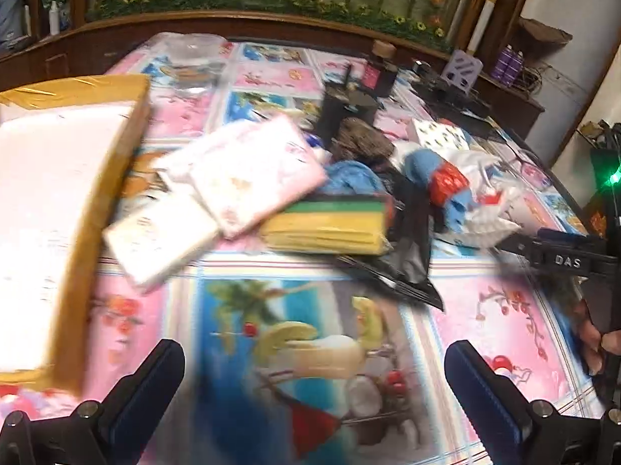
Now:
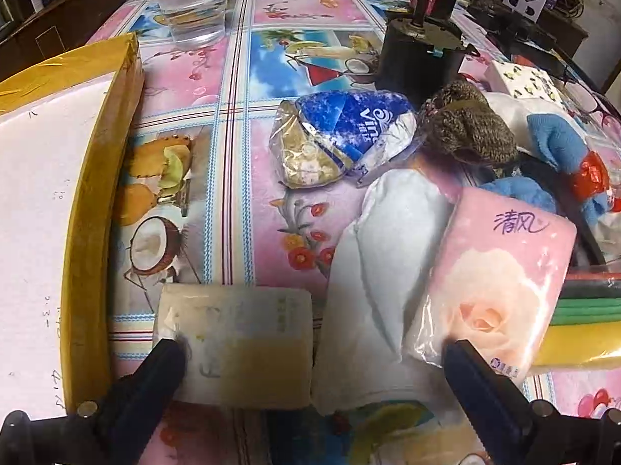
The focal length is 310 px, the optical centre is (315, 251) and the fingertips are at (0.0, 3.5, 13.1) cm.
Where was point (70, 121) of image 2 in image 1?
[91, 128]
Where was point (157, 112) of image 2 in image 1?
[156, 136]
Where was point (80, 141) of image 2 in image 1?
[99, 142]
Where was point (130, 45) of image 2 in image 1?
[146, 84]
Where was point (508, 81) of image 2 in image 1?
[422, 134]
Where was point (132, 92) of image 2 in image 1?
[142, 119]
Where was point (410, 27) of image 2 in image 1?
[338, 92]
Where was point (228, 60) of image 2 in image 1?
[211, 109]
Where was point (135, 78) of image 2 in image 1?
[145, 109]
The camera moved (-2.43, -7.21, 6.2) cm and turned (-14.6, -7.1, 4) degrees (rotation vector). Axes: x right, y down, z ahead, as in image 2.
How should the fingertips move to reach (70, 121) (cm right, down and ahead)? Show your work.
Same point in image 1: (91, 128)
Lens distortion: large, but it mostly cancels out here
Corrected for the turn = (91, 128) rotated by (14.6, 7.1, -4) degrees = (109, 57)
Shift in y = 57 - 121 = -64 px
Pixels from centre = 57 - 251 = -194 px
Depth = (focal length · move down - pixels from centre · move ahead) / shift = (310 · (-7.21) - (-194) · 6.2) / (-64) = (-2235.1 - (-1202.8)) / (-64) = -1032.3 / (-64) = 16.1 cm
Right of the camera ≈ -18.4 cm
Down from the camera ≈ -9.7 cm
From the fingertips = (right, down, depth) - fingertips = (-18.4, -9.7, 16.1) - (0.0, 3.5, 13.1) = (-18.4, -13.2, 3.0) cm
Would the fingertips close on that exact spot? no
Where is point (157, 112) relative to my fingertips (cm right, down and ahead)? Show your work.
Same point in image 1: (156, 136)
Lens distortion: large, but it mostly cancels out here
Corrected for the turn = (156, 136) rotated by (14.6, 7.1, -4) degrees = (174, 57)
Shift in y = 57 - 112 = -55 px
Pixels from centre = 57 - 251 = -194 px
Depth = (focal length · move down - pixels from centre · move ahead) / shift = (310 · (-7.21) - (-194) · 6.2) / (-55) = (-2235.1 - (-1202.8)) / (-55) = -1032.3 / (-55) = 18.8 cm
Right of the camera ≈ -11.4 cm
Down from the camera ≈ -10.1 cm
From the fingertips = (right, down, depth) - fingertips = (-11.4, -10.1, 18.8) - (0.0, 3.5, 13.1) = (-11.4, -13.6, 5.7) cm
Would the fingertips close on that exact spot? no
